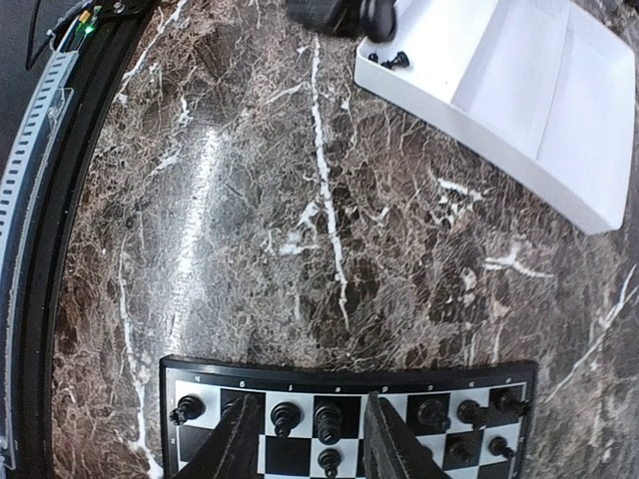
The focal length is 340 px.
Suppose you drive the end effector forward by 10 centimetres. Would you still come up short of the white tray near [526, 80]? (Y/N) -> Y
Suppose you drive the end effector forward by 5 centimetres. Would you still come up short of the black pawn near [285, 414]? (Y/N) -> Y
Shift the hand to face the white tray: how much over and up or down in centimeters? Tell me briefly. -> 21.3 centimetres right and 11.5 centimetres up, then it's aligned.
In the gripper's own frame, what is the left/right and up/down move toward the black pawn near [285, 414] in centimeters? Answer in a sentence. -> Correction is 1.6 centimetres left and 9.9 centimetres down.
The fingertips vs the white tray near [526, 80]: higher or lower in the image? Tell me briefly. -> The fingertips are lower in the image.
